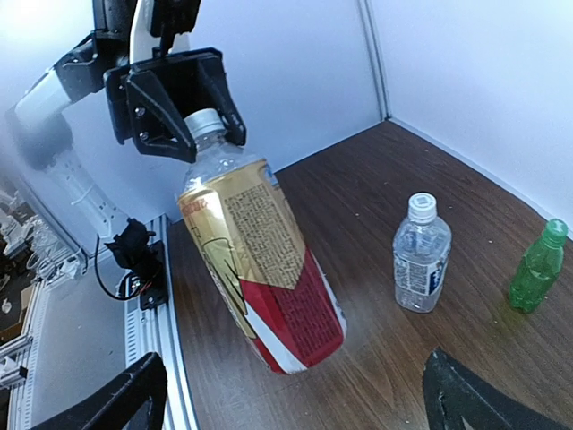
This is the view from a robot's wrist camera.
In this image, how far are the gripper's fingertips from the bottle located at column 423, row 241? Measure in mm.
~269 millimetres
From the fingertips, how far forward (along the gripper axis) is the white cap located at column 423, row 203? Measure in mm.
~219 millimetres
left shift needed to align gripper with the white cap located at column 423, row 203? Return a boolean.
False
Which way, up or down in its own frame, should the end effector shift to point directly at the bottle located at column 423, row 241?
Down
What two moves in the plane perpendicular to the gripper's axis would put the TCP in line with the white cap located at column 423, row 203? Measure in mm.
138 millimetres right, 25 millimetres down
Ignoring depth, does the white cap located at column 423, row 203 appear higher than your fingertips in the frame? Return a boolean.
True
